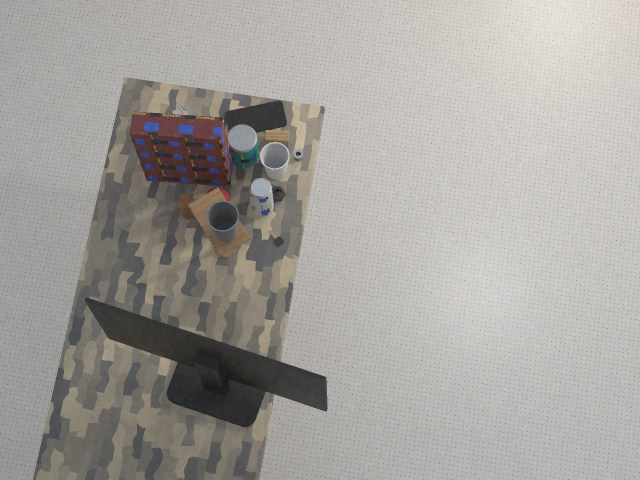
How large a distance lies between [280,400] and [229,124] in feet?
2.798

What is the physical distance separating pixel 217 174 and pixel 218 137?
0.222 meters

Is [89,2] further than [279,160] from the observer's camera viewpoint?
Yes

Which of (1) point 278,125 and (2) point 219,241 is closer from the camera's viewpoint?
(2) point 219,241

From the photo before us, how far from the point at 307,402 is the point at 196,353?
0.939ft

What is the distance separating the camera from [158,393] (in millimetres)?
3254

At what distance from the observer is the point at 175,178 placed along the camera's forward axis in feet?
11.117

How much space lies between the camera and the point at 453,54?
13.774 ft

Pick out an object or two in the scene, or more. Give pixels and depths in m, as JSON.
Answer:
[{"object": "can", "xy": [261, 196], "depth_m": 3.263}, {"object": "cup", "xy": [275, 159], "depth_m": 3.421}]

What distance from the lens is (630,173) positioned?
407.1 cm

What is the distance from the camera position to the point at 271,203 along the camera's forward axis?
333.5 centimetres

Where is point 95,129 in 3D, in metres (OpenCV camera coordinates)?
(-0.670, -0.330, 4.135)

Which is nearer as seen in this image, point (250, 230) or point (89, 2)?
point (250, 230)

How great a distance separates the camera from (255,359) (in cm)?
287.5

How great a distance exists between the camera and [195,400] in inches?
127.47

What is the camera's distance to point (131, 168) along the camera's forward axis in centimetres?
343.3

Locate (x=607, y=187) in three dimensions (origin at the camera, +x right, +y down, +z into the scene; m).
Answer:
(0.843, -0.154, 4.058)

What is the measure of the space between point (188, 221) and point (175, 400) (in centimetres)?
44.7
